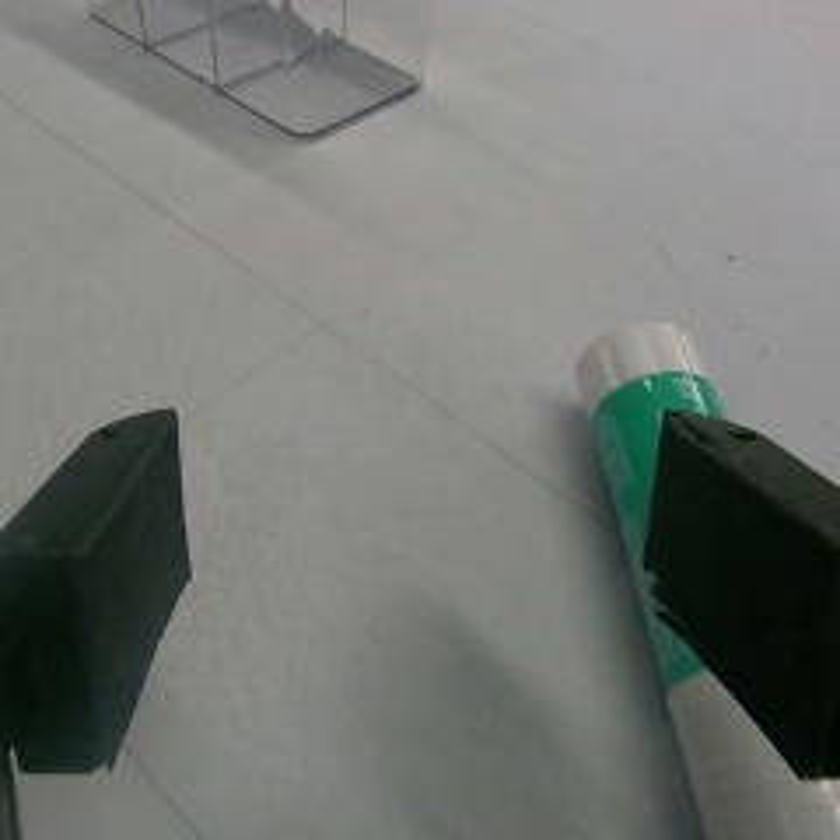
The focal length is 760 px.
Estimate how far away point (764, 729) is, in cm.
7.8
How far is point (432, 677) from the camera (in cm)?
13.5
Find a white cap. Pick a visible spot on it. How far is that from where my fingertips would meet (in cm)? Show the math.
Where the fingertips would meet: at (408, 463), depth ≈ 11.2 cm
White cap: at (645, 348), depth ≈ 15.5 cm
Ahead = object depth - fingertip depth = 15.5 - 11.2 = 4.3 cm
Right of the fingertips ≈ 5.2 cm
Down from the fingertips ≈ -2.1 cm
Straight-line distance = √(ahead² + right² + down²) = √(4.3² + 5.2² + (-2.1)²) = 7.1 cm
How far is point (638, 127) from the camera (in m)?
0.251
